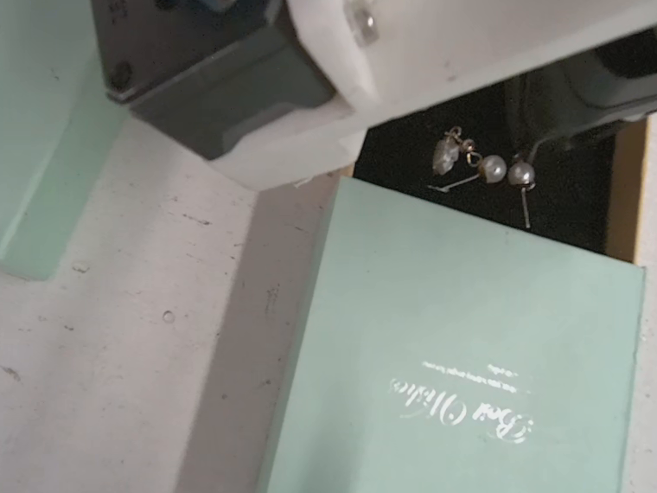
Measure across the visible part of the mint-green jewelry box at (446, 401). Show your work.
Physical span ≈ 9.2 cm
Edges: (292, 363), (624, 445)
Span in pixels = sqrt((624 - 292)^2 + (445 - 363)^2) = 342 px
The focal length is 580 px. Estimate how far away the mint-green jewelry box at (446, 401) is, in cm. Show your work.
Distance = focal length * physical span / span in pixels = 580 * 9.2 / 342 = 15.6 cm
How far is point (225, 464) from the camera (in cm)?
17.2
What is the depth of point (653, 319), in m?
0.20
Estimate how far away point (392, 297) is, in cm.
15.3
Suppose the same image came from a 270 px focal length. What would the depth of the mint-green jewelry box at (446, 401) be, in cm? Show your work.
Distance = focal length * physical span / span in pixels = 270 * 9.2 / 342 = 7.3 cm
